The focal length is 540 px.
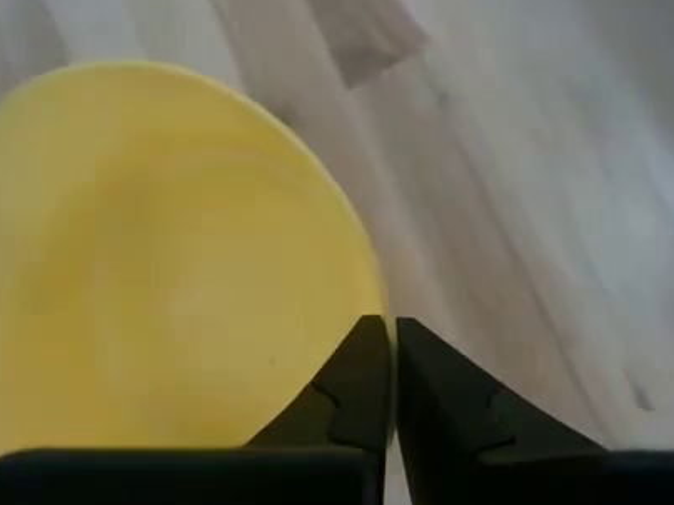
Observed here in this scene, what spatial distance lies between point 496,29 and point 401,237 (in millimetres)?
92

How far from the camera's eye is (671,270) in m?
0.186

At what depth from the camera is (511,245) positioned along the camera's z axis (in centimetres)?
20.7

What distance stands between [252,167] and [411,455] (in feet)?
0.268

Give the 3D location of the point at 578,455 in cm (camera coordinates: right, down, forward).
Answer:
(1.8, 1.5, 3.9)

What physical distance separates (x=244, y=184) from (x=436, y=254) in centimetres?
10.3

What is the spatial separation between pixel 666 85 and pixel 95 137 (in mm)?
189

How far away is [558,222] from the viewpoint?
0.660ft

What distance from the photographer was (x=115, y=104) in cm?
12.7

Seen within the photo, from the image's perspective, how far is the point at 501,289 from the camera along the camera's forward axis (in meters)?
0.207

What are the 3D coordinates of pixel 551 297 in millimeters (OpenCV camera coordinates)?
(80, 17, 200)

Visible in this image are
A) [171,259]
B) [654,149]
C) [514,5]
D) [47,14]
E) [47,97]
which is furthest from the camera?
[47,14]

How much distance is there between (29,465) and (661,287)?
7.96 inches

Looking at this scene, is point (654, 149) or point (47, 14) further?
point (47, 14)

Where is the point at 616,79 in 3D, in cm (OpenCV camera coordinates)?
(10.3, -6.4, 19.7)

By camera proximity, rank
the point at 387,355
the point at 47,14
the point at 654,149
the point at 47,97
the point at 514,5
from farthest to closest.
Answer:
the point at 47,14, the point at 514,5, the point at 654,149, the point at 47,97, the point at 387,355

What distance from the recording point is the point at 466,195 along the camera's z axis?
0.214 metres

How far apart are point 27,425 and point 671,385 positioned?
200 millimetres

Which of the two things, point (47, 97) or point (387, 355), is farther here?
point (47, 97)

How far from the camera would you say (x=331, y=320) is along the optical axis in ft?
0.452

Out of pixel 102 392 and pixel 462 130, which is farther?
pixel 462 130

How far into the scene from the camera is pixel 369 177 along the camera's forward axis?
230mm

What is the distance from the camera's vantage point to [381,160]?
22.8 cm
